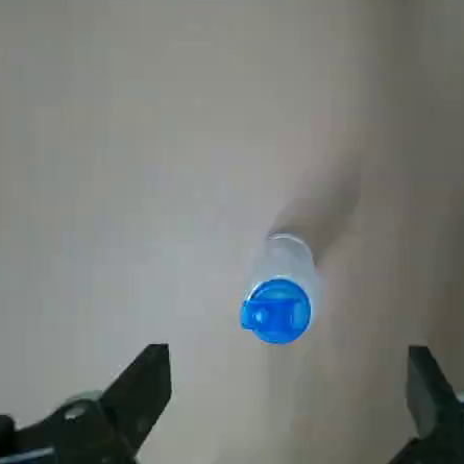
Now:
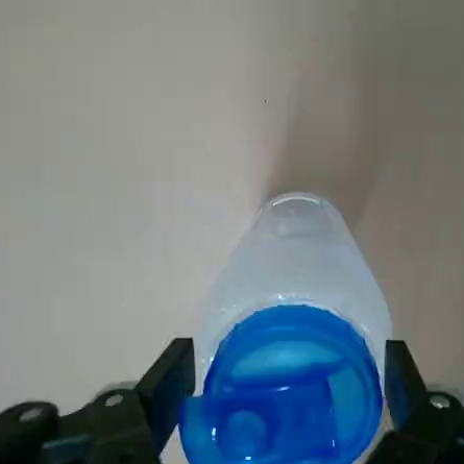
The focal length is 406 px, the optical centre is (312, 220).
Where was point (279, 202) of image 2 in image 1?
[278, 238]
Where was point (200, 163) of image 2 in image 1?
[238, 206]
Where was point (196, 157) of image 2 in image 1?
[237, 202]
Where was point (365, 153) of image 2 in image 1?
[332, 221]
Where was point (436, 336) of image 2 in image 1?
[352, 336]
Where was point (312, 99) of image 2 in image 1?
[309, 185]
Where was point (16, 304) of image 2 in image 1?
[107, 264]
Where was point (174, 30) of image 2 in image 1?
[242, 132]
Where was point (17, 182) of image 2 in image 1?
[130, 194]
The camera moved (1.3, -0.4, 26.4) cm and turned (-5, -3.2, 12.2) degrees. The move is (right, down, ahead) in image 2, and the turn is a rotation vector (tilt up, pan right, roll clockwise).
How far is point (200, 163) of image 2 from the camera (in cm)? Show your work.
In image 1: (238, 206)
Lens distortion: small
Corrected for the turn = (238, 206) rotated by (5, 3.2, -12.2) degrees = (256, 184)
Disparity in x = 256 - 200 = 56 px
Pixels from centre = 256 - 312 = -56 px
Depth = (focal length * move right - pixels from centre * move ahead) / disparity = (406 * 1.3 - (-56) * 26.4) / 56 = (527.8 - (-1478.4)) / 56 = 2006.2 / 56 = 35.8 cm
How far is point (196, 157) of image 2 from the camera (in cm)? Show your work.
In image 1: (237, 202)
Lens distortion: small
Corrected for the turn = (237, 202) rotated by (5, 3.2, -12.2) degrees = (254, 181)
Disparity in x = 254 - 196 = 58 px
Pixels from centre = 254 - 312 = -58 px
Depth = (focal length * move right - pixels from centre * move ahead) / disparity = (406 * 1.3 - (-58) * 26.4) / 58 = (527.8 - (-1531.2)) / 58 = 2059 / 58 = 35.5 cm
